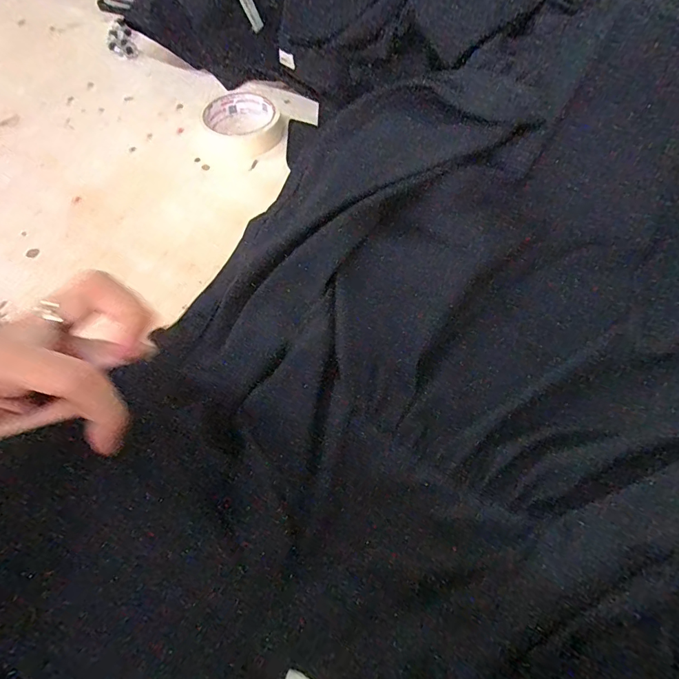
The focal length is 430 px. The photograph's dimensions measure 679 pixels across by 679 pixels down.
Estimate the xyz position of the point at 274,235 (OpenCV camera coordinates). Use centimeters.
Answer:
(-5.6, -8.9, 36.9)

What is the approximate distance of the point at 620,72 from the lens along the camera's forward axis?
42.3cm

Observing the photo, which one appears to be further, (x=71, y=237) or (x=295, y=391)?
(x=71, y=237)

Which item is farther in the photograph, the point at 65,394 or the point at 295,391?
the point at 295,391

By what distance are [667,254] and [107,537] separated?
503 mm

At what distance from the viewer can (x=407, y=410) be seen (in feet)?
1.025

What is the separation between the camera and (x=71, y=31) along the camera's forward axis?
2.074 feet

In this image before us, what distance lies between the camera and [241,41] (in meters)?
0.551

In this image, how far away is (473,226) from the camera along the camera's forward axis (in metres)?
0.370

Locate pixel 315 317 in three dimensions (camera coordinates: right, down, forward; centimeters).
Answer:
(-1.8, -1.6, 31.7)

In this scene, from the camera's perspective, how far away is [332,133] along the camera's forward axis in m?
0.420

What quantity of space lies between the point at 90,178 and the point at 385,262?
350mm

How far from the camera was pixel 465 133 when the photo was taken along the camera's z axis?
0.392 m

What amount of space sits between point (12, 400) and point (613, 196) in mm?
466

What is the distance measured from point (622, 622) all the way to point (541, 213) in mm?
307

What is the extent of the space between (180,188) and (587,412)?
0.433 meters

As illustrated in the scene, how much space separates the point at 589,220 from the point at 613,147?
0.088 meters

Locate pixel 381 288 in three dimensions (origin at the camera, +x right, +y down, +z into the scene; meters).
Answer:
(0.033, -0.040, 0.331)

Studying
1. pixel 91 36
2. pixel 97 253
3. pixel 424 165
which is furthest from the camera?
pixel 91 36

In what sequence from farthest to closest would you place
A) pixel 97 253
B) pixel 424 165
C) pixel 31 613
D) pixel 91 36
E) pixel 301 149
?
pixel 91 36 → pixel 301 149 → pixel 97 253 → pixel 424 165 → pixel 31 613

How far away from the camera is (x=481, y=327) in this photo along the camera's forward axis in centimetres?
34.0

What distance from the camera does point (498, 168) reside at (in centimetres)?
38.7
